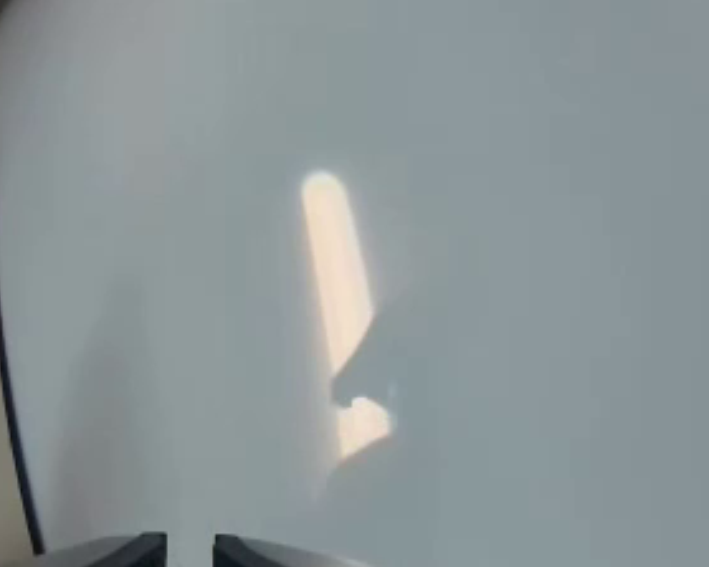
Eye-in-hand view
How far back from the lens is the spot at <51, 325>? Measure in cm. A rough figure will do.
Somewhere near 55 cm.
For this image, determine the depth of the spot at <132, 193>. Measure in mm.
The spot at <132, 193> sits about 502 mm away.
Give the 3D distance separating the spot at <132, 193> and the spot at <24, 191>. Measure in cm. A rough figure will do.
45 cm or so.
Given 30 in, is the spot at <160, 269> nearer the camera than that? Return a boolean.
True
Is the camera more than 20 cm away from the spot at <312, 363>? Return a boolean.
True
